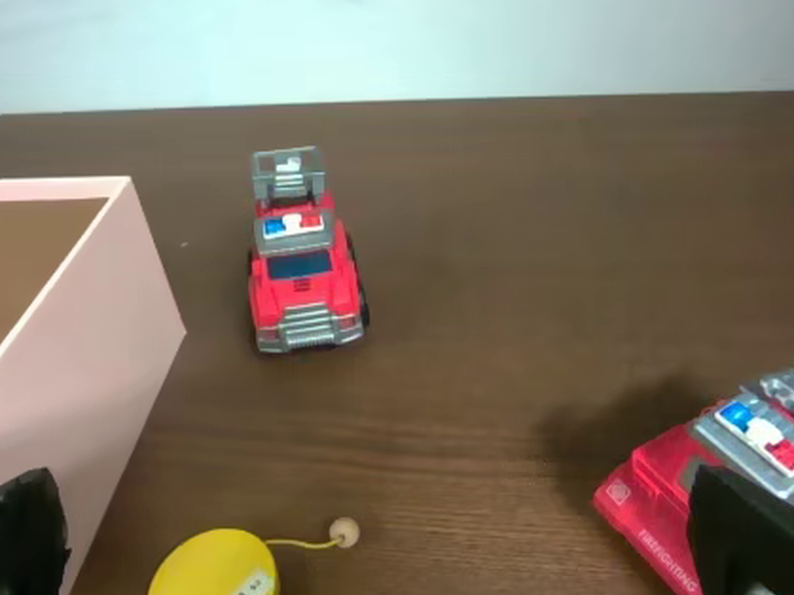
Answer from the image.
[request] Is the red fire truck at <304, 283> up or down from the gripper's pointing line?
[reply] Down.
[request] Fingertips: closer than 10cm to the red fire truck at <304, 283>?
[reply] No.
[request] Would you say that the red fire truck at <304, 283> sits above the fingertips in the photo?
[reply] Yes.
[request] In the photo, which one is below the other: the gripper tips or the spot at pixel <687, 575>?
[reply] The spot at pixel <687, 575>.
